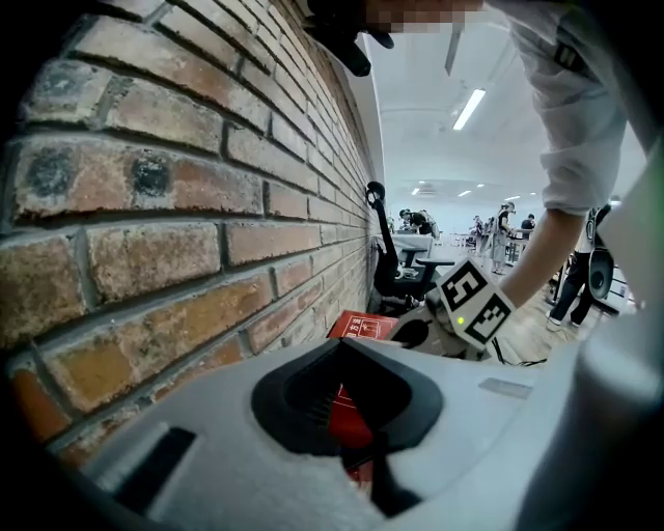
Operator: how much further is the spot at pixel column 344, row 161 than the spot at pixel column 203, row 350 from the cam
Report lengths in inches.
Robot: about 17.9 inches
Operator: What is the distance between the camera and the box at column 360, row 327? Report lengths in inches.
Robot: about 16.5 inches
Operator: Find the distance between the spot at pixel column 288, row 272 and the box at column 360, row 327. Report lengths in inches.
Robot: about 11.0 inches
Operator: How far is the spot at pixel column 404, row 304 from where the picture was taken? Report lengths in inches.
Robot: about 50.9 inches
Operator: Give me the range from the camera to the spot at pixel column 285, row 132. Report lengths in inches.
Robot: about 8.3 inches
Operator: Which has more distance from the camera: the spot at pixel column 288, row 272 or the spot at pixel column 261, row 172?
Robot: the spot at pixel column 288, row 272
